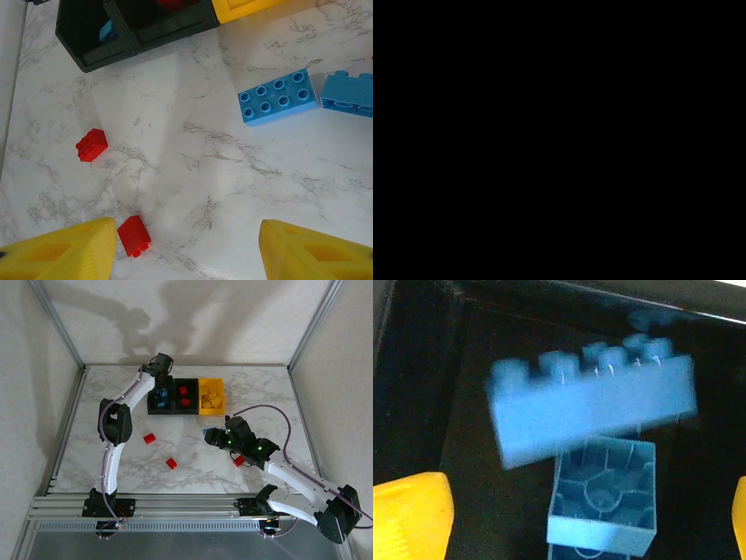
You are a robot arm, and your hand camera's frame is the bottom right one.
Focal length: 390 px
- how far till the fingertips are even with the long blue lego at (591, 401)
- About 3.3 cm
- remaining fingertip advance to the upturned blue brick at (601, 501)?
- About 3.0 cm
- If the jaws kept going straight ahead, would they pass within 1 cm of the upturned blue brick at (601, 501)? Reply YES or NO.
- NO
